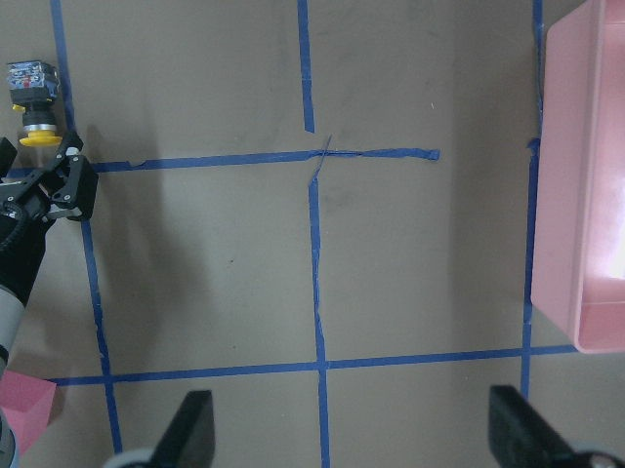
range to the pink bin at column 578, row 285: 402 mm
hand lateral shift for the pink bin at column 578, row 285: right 220 mm
